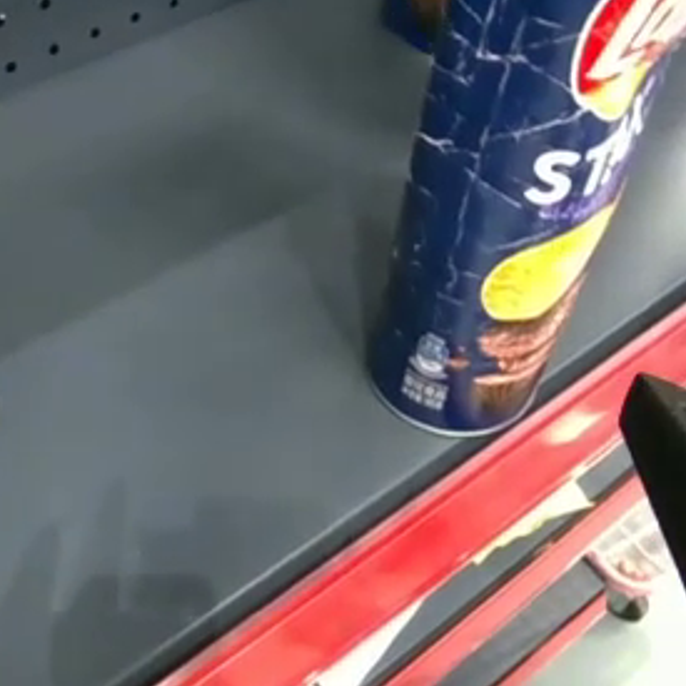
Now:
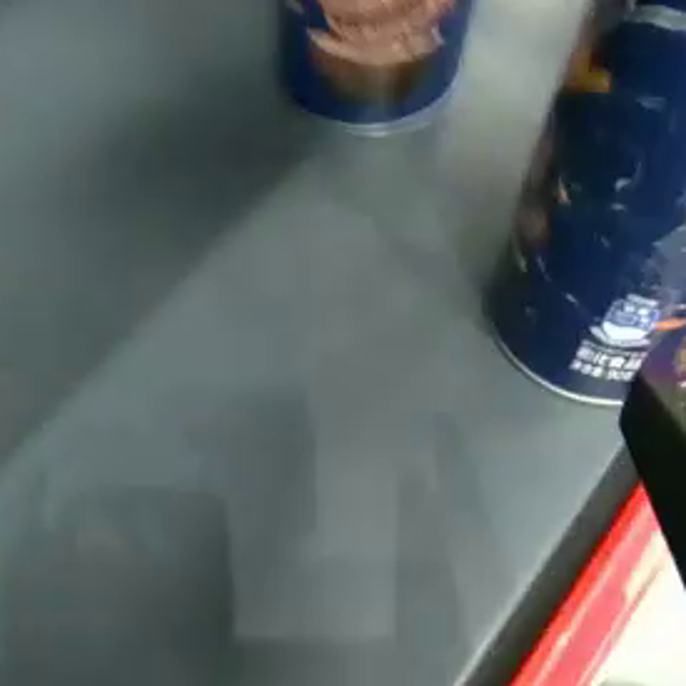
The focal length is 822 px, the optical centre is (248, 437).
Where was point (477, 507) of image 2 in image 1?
[307, 475]
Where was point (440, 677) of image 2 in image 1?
[235, 576]
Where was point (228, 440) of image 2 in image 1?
[148, 386]
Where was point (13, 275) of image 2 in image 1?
[39, 241]
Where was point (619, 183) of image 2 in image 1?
[416, 246]
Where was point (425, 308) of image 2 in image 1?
[324, 335]
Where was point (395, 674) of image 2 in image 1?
[204, 566]
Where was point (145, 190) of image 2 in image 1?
[155, 207]
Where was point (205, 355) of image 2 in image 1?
[154, 327]
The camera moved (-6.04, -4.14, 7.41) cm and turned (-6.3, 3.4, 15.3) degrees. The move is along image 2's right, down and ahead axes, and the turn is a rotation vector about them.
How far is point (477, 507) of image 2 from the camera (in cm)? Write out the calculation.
Same point in image 1: (307, 475)
Lens distortion: small
Corrected for the turn = (307, 475) rotated by (6.3, -3.4, -15.3) degrees = (255, 375)
Parallax in x = 255 - 477 = -222 px
Pixels from centre = 255 - 248 = 7 px
Depth = (focal length * move right - pixels from centre * move ahead) / parallax = (822 * (-6.04) - 7 * 7.41) / (-222) = (-4964.88 - 51.87) / (-222) = -5016.75 / (-222) = 22.6 cm
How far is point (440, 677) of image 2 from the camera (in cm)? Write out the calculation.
Same point in image 1: (235, 576)
Lens distortion: small
Corrected for the turn = (235, 576) rotated by (6.3, -3.4, -15.3) degrees = (212, 490)
Parallax in x = 212 - 440 = -228 px
Pixels from centre = 212 - 248 = -36 px
Depth = (focal length * move right - pixels from centre * move ahead) / parallax = (822 * (-6.04) - (-36) * 7.41) / (-228) = (-4964.88 - (-266.76)) / (-228) = -4698.12 / (-228) = 20.6 cm
